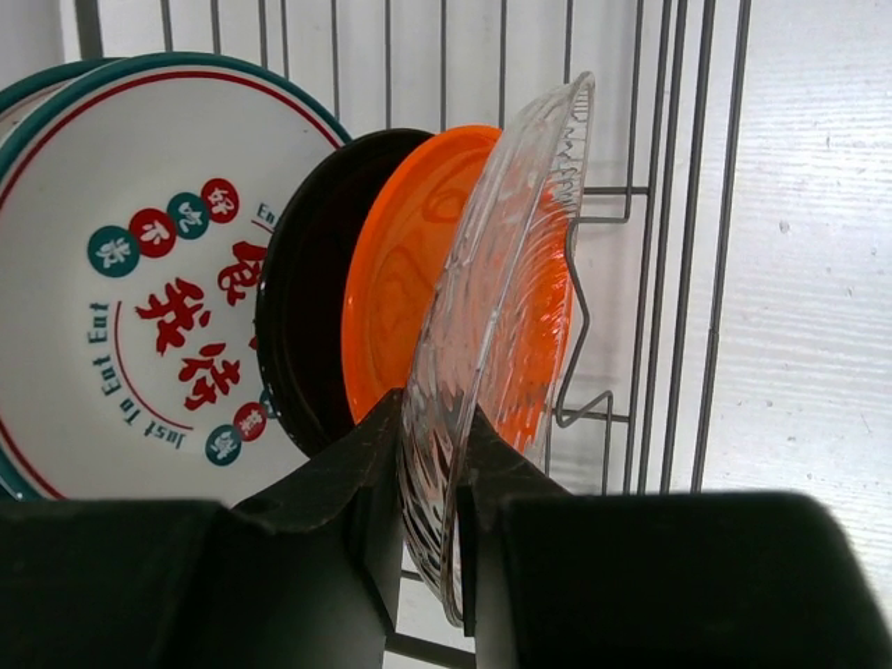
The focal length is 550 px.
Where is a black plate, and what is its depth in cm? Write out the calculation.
Location: (321, 223)
Endpoints: (285, 430), (364, 135)
Apparent span = √((364 − 285)² + (430 − 135)²) = 305 px
True span ≈ 11.1 cm
Depth = focal length × true span ÷ apparent span = 550 × 11.1 ÷ 305 = 20.0 cm
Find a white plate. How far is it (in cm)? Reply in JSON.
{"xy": [131, 390], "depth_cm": 20.5}
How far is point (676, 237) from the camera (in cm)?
26.5
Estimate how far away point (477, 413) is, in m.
0.12
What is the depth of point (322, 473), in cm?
8.9
